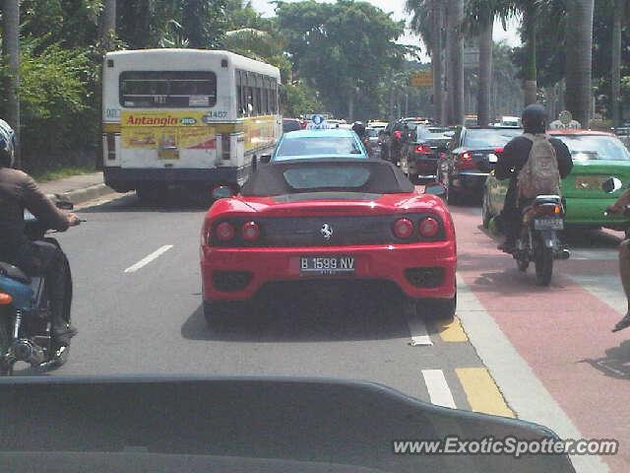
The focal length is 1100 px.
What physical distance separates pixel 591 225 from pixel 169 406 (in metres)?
11.9

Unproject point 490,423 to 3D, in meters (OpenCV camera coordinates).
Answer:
(0.41, 0.44, 2.58)

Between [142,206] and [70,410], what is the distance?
1986 centimetres

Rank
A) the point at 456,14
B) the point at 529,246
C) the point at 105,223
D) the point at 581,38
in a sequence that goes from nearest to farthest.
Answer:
the point at 529,246
the point at 105,223
the point at 581,38
the point at 456,14

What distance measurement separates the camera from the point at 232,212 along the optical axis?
833 cm

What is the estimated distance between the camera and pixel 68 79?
25.6 meters

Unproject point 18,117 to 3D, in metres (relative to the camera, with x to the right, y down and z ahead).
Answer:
(-5.95, -2.38, 22.03)

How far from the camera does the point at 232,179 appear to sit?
69.1 feet

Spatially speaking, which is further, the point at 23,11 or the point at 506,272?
the point at 23,11

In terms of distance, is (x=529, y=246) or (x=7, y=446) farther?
(x=529, y=246)

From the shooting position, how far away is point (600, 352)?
7625 millimetres

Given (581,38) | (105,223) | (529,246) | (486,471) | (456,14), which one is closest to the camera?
(486,471)

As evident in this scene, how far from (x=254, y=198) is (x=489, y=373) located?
2.75 meters

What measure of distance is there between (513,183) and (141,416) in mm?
9099

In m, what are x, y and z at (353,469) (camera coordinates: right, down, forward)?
(0.09, 0.53, 2.51)

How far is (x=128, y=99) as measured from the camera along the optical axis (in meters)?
20.9

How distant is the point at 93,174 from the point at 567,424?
25.3m

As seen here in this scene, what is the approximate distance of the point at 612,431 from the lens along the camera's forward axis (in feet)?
18.2

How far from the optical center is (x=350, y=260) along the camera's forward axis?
8.20m

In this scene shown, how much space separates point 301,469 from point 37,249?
4515 mm

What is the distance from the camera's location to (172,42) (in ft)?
149

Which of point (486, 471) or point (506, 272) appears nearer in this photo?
point (486, 471)

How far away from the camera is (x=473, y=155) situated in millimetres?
20641
